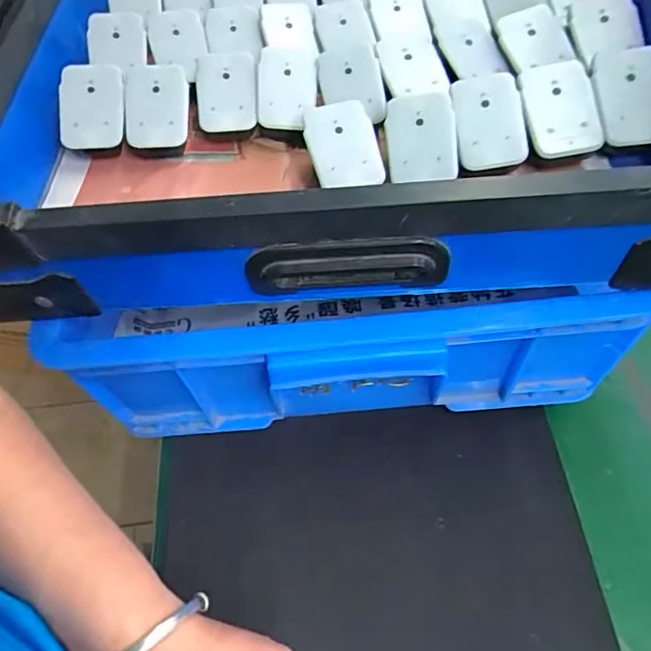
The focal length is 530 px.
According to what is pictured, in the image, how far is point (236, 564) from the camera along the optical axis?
385 millimetres

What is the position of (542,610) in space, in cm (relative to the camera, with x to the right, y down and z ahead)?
(14.5, 19.0, 35.6)

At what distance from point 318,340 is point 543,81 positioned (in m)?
0.23

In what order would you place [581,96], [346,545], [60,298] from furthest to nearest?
[346,545] → [581,96] → [60,298]

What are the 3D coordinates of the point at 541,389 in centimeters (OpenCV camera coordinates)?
(16.9, 5.0, 41.7)

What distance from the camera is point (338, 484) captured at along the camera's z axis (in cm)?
40.7

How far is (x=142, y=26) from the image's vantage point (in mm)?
434

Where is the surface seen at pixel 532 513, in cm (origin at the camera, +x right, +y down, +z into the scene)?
(15.2, 13.9, 39.2)

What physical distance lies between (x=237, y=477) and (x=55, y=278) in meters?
0.20

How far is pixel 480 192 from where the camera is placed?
0.24m

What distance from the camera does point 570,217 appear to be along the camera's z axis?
0.834 ft

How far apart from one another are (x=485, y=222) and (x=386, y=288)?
68 mm

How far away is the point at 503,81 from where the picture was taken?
0.36 metres

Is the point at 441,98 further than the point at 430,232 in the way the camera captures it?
Yes

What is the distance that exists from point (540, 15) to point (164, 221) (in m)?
0.34

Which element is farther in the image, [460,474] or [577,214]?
[460,474]

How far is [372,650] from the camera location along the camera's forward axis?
35.8cm

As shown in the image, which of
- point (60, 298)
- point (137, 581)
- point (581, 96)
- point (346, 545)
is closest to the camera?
point (137, 581)

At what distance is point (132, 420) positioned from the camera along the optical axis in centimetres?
41.8

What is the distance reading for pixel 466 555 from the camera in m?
0.38

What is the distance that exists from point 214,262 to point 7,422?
0.13m

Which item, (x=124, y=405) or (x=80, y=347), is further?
(x=124, y=405)

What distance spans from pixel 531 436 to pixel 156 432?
296mm
